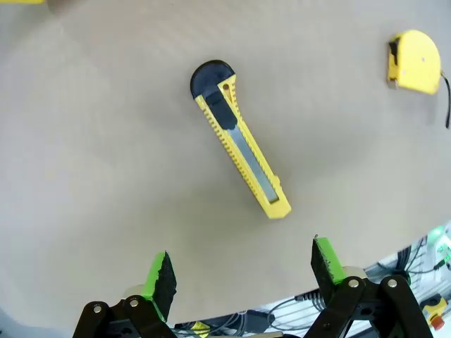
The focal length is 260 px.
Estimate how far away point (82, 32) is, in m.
0.179
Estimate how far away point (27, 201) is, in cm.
23.0
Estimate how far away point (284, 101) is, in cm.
20.1
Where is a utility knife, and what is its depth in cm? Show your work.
Pixel: (241, 138)
Endpoints: (204, 62), (269, 218)
Size in pixels = sqrt((269 - 204)^2 + (218 - 62)^2) = 169 px
Real size: about 14.3 cm
Depth = focal length * real size / size in pixels = 260 * 14.3 / 169 = 22.0 cm
